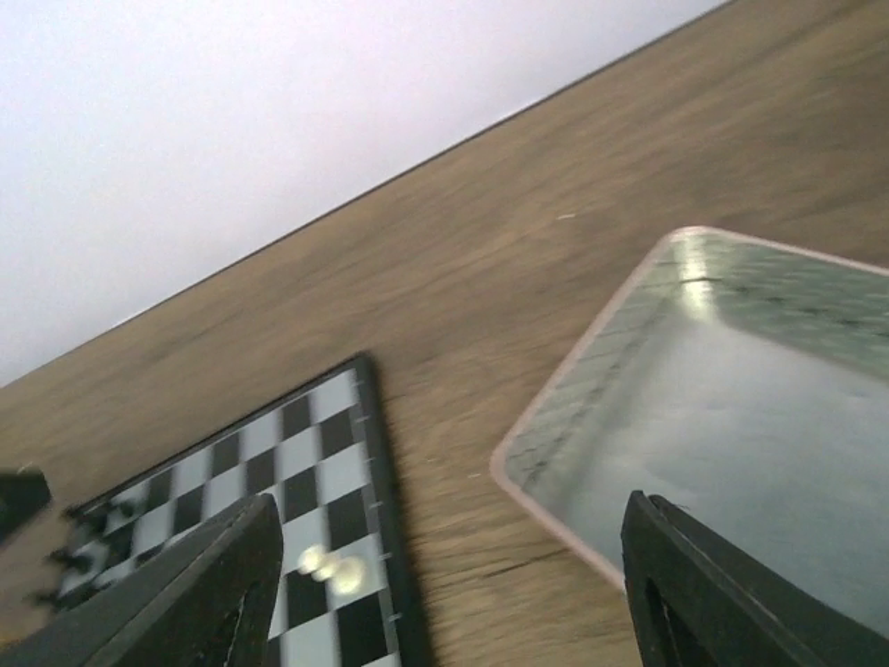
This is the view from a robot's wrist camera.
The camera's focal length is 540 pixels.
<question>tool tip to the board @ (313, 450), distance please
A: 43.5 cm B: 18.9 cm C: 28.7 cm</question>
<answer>C: 28.7 cm</answer>
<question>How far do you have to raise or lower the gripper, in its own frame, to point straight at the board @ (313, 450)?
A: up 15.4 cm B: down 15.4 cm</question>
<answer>B: down 15.4 cm</answer>
